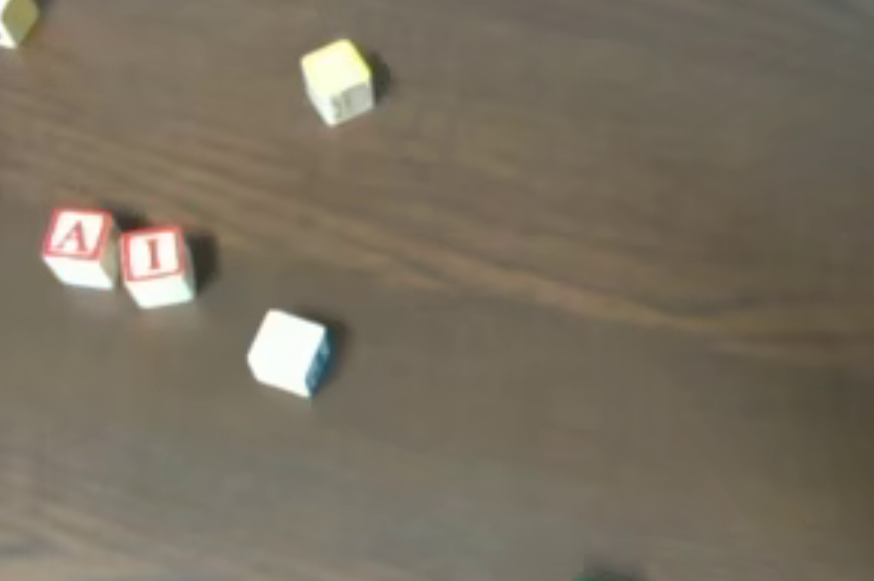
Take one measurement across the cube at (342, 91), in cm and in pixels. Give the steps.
Real size ≈ 4.1 cm
Edges: (322, 48), (355, 116)
Size in the image = √((355 - 322)² + (116 - 48)²) = 76 px
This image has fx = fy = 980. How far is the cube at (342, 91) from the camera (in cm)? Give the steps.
Distance from the camera = focal length × real size / size in the image = 980 × 4.1 / 76 = 52.9 cm
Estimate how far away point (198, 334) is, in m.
0.525
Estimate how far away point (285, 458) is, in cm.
50.3
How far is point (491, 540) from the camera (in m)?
0.491
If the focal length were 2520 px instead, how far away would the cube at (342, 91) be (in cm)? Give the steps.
Distance from the camera = focal length × real size / size in the image = 2520 × 4.1 / 76 = 135.9 cm
